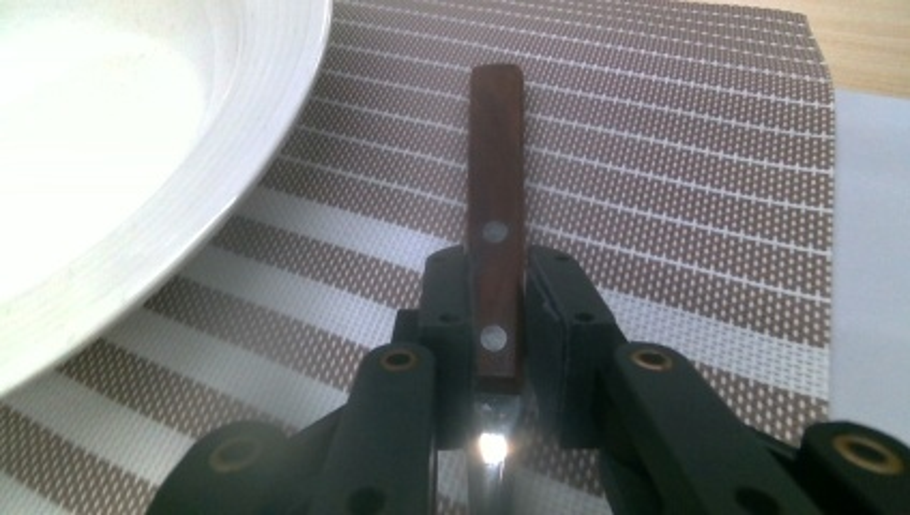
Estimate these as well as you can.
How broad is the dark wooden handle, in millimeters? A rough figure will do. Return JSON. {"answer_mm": 11}
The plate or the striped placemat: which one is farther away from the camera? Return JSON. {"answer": "plate"}
